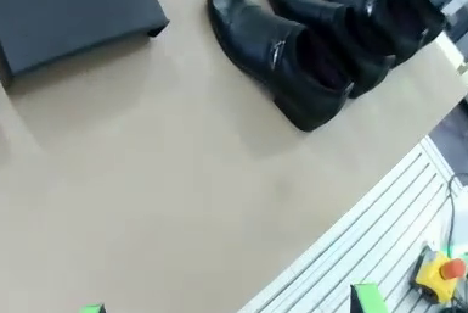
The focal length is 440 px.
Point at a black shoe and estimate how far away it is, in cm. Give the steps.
Position in the image: (275, 50)
Edge pixels: (250, 74), (301, 25)
Span in the image = sqrt((301 - 250)**2 + (74 - 25)**2) = 71 px
Actual span ~ 10.2 cm
Distance from the camera = focal length * actual span / span in the image = 440 * 10.2 / 71 = 63.2 cm
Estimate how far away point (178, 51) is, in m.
0.611
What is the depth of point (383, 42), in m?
0.689
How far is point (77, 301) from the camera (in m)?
0.444
